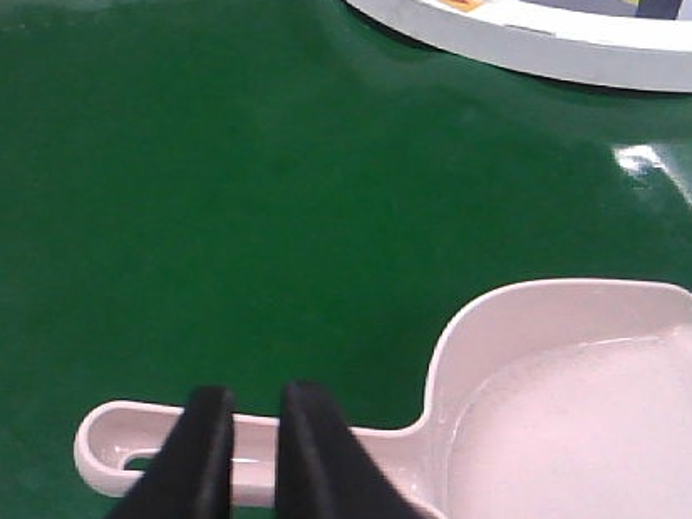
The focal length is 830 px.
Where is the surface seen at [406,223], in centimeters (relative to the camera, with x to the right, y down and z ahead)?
(3.4, -2.1, 48.4)

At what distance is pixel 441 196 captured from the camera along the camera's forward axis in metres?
0.501

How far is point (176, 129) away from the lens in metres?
0.542

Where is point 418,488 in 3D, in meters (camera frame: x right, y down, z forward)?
(0.025, 0.082, 0.306)

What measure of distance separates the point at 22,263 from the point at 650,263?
0.343 meters

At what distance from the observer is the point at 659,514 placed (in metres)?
0.359

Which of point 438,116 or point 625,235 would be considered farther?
point 438,116

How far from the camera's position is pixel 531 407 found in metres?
0.390

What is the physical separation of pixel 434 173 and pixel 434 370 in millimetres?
211

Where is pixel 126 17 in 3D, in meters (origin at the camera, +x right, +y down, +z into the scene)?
(-0.175, -0.194, 0.642)

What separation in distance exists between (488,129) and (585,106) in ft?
0.233

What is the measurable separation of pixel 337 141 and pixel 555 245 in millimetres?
152

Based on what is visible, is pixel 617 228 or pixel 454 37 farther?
pixel 454 37

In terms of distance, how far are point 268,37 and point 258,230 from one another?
0.699 feet

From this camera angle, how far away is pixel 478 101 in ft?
1.870

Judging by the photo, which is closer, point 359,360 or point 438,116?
point 359,360

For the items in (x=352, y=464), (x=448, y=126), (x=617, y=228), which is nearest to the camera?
(x=352, y=464)

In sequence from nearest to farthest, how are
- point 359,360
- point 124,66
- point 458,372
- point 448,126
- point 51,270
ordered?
point 458,372 → point 359,360 → point 51,270 → point 448,126 → point 124,66

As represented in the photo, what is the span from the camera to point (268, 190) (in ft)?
1.645

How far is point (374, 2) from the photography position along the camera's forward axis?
0.629 meters

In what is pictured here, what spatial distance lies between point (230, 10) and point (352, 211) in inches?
10.06

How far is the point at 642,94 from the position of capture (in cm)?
57.7

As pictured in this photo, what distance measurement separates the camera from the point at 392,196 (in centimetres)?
49.9
